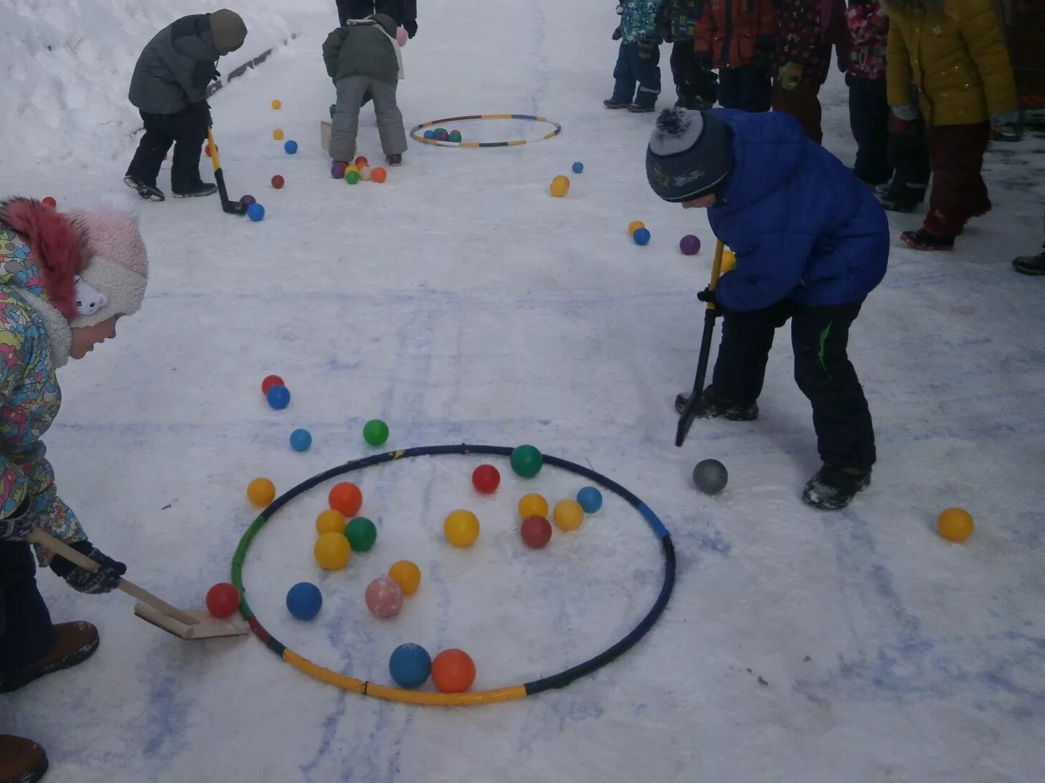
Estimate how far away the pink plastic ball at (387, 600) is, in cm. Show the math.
Edges: (384, 575), (384, 619)
True size ~ 13.4 cm
Size in the image = 619 - 575 = 44 px
Focal length ~ 980 px
Distance from the camera = focal length * true size / size in the image = 980 * 13.4 / 44 = 298.5 cm
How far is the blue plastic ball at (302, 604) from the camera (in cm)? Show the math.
Edges: (304, 581), (304, 621)
True size ~ 12.3 cm
Size in the image = 621 - 581 = 40 px
Distance from the camera = focal length * true size / size in the image = 980 * 12.3 / 40 = 301.4 cm
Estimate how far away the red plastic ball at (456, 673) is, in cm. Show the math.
Edges: (431, 670), (476, 670)
True size ~ 12.5 cm
Size in the image = 476 - 431 = 45 px
Distance from the camera = focal length * true size / size in the image = 980 * 12.5 / 45 = 272.2 cm
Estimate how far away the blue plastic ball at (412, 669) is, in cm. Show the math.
Edges: (410, 643), (410, 689)
True size ~ 13.1 cm
Size in the image = 689 - 643 = 46 px
Distance from the camera = focal length * true size / size in the image = 980 * 13.1 / 46 = 279.1 cm
